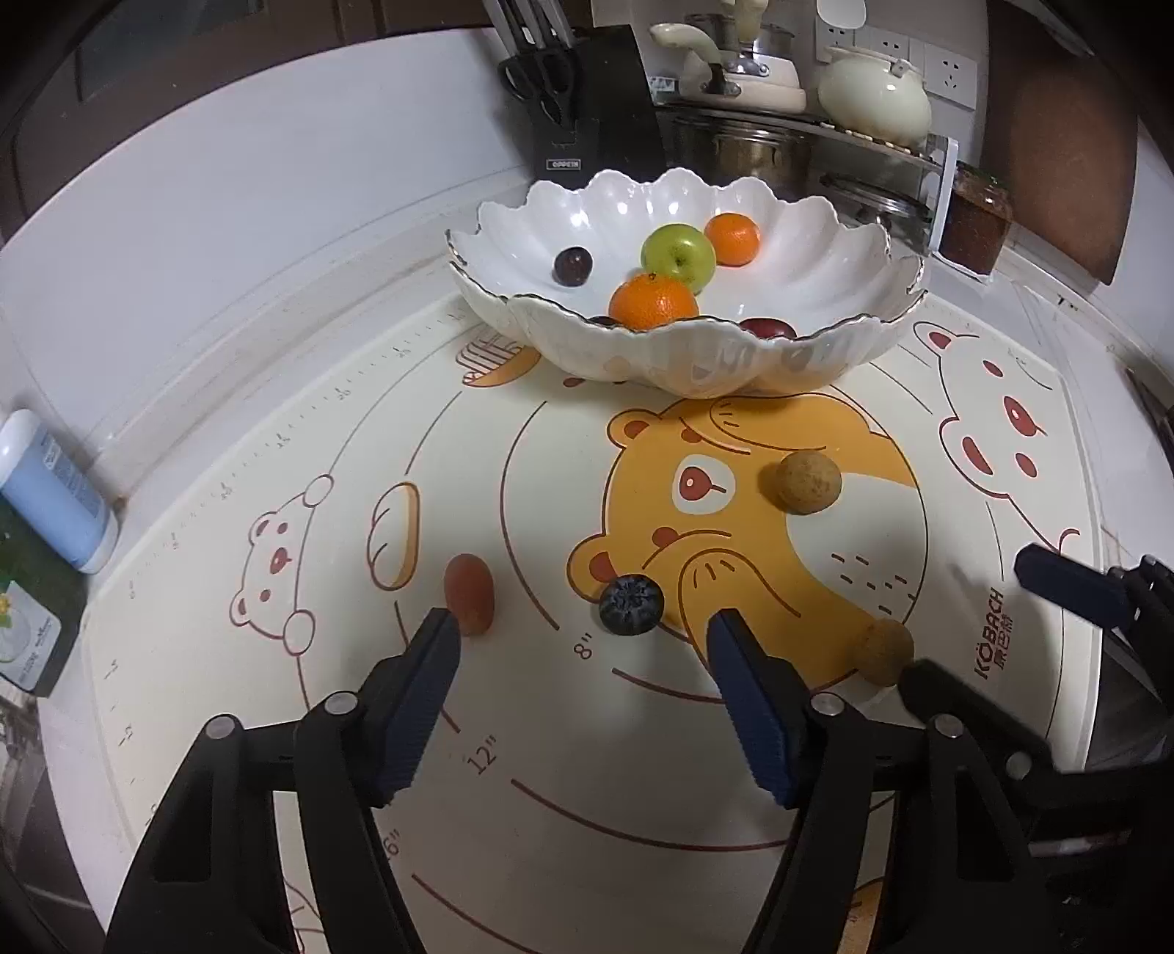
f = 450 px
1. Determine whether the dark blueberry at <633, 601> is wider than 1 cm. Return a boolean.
True
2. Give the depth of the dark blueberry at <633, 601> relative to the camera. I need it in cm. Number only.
14.1
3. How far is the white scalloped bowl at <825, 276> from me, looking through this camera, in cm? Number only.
26.3
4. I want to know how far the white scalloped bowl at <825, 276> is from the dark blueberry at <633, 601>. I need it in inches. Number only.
11.0
